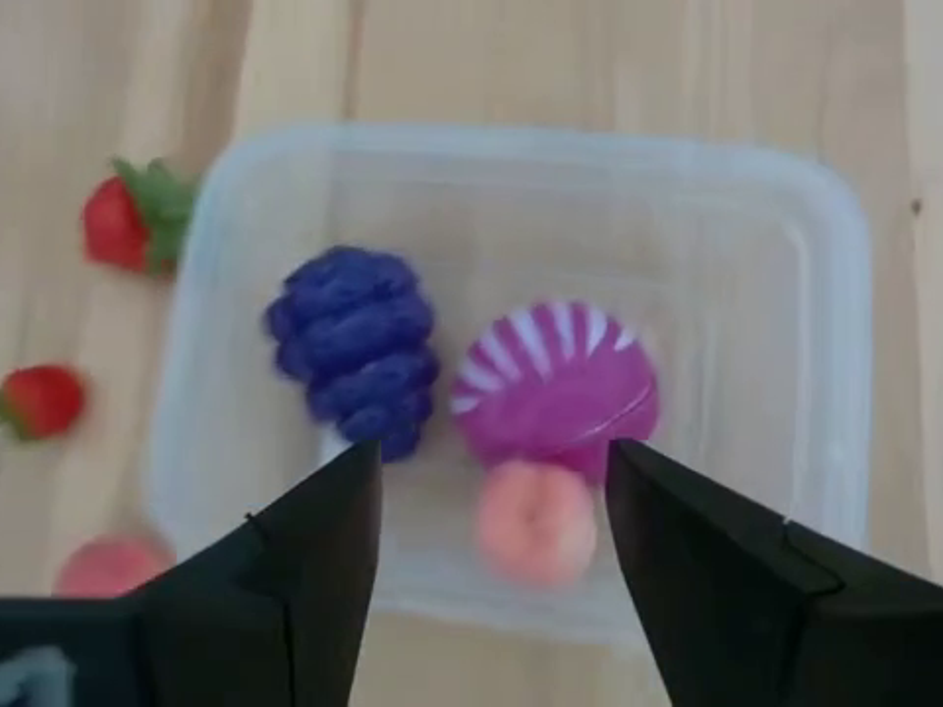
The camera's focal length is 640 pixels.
Would the pink ball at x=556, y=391 be too far for the gripper if its fingertips can move just 3 centimetres?
Answer:
Yes
Relative to the pink ball-shaped fruit at x=535, y=517, how far left/right, up/down and forward/back is the pink ball at x=556, y=391, using the camera's directions? Roughly is fine.
Answer:
Right by 1 centimetre, up by 3 centimetres, forward by 0 centimetres
